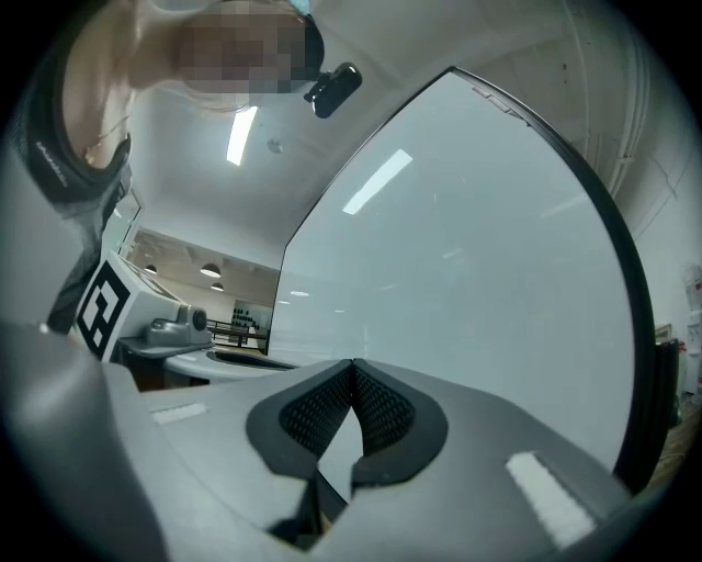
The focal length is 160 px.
[request] How far does the point at [373, 350] lie from the point of view of this shot? Measure in inches. Answer in a sentence.
[reply] Judging by eye, the point at [373, 350] is 9.5 in from the camera.
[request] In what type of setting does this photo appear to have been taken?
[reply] An indoor office or workshop
[request] Tell me whether the point at [344, 349] is closer to the camera than the point at [237, 204]. Write 1 for yes and 0 for no.
[reply] 1
[request] Need depth of the board at [473, 253] from the camera. Measure in inches. Answer in a sentence.
[reply] The board at [473, 253] is at a depth of 5.8 in.
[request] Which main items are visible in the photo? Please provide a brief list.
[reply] Whiteboard, gripper, person, ceiling lights, black-and-white marker
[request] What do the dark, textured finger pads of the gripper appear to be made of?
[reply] Black rubber or flexible plastic
[request] From the camera's point of view, is the point at [252, 173] more than 180 in away? Write 1 for yes and 0 for no.
[reply] 0
